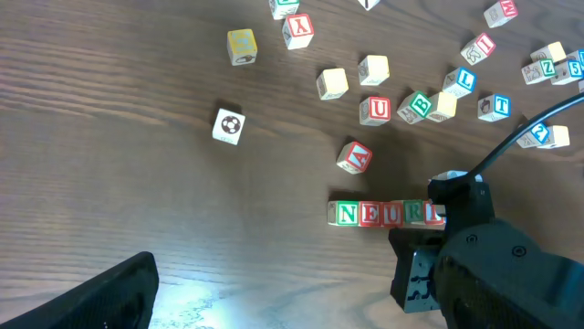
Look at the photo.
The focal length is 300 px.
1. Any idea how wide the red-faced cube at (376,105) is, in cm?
3.9 cm
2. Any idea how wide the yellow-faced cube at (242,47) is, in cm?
3.3 cm
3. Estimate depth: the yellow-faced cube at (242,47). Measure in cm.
35.5 cm
